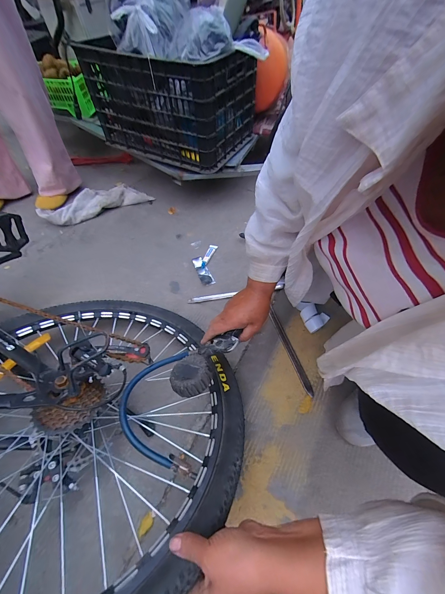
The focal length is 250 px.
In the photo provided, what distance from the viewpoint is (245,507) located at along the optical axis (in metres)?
0.444

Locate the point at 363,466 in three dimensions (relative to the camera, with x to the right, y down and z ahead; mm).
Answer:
(267, 321, 469)

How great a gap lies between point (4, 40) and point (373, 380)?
3.578 feet

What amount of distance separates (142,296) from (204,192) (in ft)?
1.884

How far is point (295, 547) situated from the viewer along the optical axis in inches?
10.09

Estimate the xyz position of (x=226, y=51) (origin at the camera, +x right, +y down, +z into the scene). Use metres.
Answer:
(0.011, -0.639, 0.648)

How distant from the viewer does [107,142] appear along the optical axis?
0.875 m

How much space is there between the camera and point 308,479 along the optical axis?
45.8cm

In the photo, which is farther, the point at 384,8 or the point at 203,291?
the point at 203,291

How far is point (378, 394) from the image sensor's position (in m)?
0.213

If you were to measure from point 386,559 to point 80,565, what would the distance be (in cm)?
47.5

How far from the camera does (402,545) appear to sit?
0.217 metres

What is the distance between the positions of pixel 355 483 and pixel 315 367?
21.9 cm

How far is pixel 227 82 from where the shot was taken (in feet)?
2.296

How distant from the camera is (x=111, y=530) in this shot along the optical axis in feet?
1.397

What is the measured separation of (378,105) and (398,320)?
6.41 inches

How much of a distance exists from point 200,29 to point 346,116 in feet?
2.327

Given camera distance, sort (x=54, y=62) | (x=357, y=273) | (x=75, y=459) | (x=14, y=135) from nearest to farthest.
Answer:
(x=357, y=273) < (x=75, y=459) < (x=14, y=135) < (x=54, y=62)

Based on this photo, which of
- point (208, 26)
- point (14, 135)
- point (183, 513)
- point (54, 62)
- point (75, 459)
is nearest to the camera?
point (183, 513)

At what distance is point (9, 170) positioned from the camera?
931 millimetres

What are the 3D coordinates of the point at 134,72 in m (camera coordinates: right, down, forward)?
(-0.236, -0.600, 0.664)

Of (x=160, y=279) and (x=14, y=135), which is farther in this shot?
(x=14, y=135)

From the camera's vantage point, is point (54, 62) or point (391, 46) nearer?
point (391, 46)
